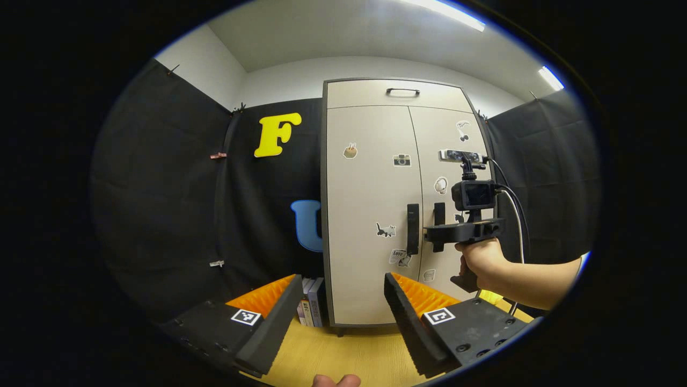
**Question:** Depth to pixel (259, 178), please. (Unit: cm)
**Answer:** ~85.1 centimeters

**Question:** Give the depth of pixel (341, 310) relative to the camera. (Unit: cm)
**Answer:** ~45.0 centimeters

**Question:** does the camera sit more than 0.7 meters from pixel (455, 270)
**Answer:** no

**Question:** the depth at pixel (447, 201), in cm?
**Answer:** ~40.6 centimeters

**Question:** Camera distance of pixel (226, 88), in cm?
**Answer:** ~93.0 centimeters

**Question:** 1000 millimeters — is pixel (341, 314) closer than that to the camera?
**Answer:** yes

